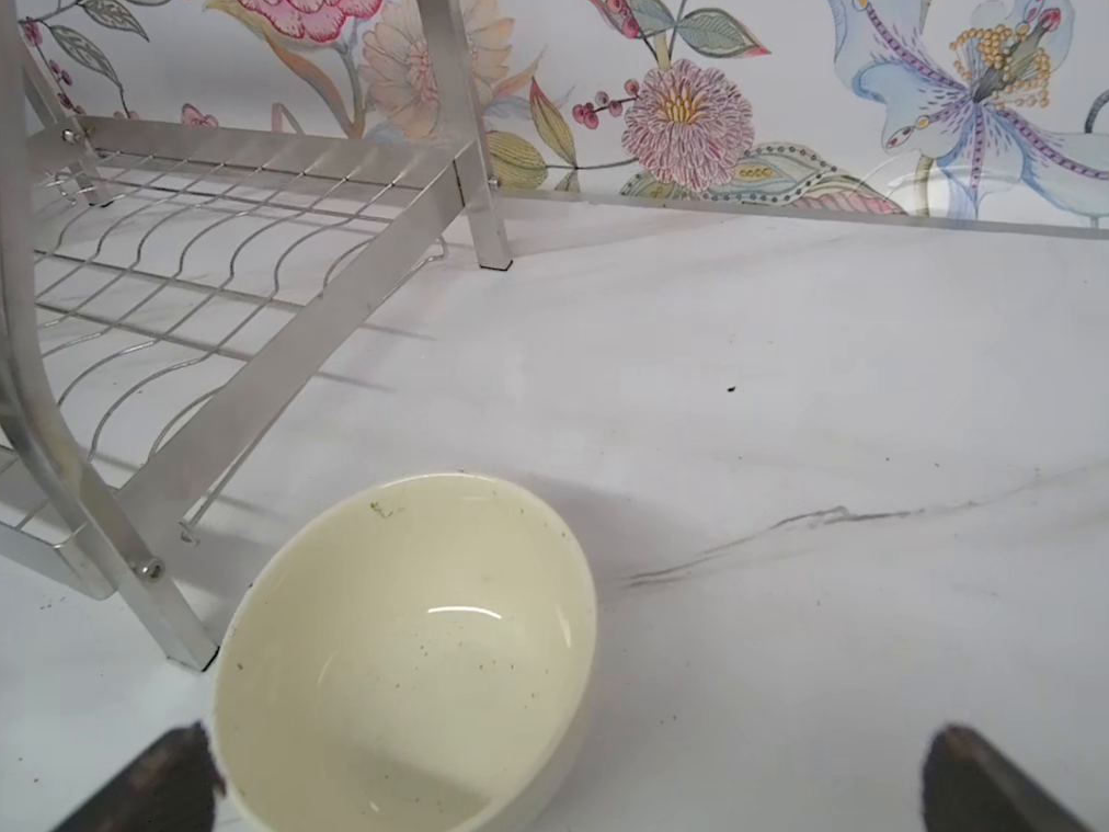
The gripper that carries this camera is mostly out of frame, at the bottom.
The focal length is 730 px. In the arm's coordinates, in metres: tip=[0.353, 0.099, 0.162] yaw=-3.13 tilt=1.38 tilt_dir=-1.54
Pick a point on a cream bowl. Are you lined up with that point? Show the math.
Cream bowl: pixel (407, 651)
Where the gripper would land if lowered straight down: below the image
Offset right in the image ≈ -0.071 m
Offset up in the image ≈ 0.107 m
Image right, in the arm's axes = (cos(yaw), sin(yaw)) = (cos(-3.13), sin(-3.13)) = (-1.000, -0.012)
Image up, in the arm's axes = (-sin(yaw), cos(yaw)) = (0.012, -1.000)
Move = offset right · image right + offset up · image up = -0.071 · (-1.000, -0.012) + 0.107 · (0.012, -1.000) = (0.072, -0.106) m
New position = tip + move = (0.353, 0.099) + (0.072, -0.106) = (0.425, -0.007) m
Distance to move = √(0.072² + (-0.106)²) = 0.128 m
Lined up (within 0.02 m)? 0.128 ≥ 0.02, so no
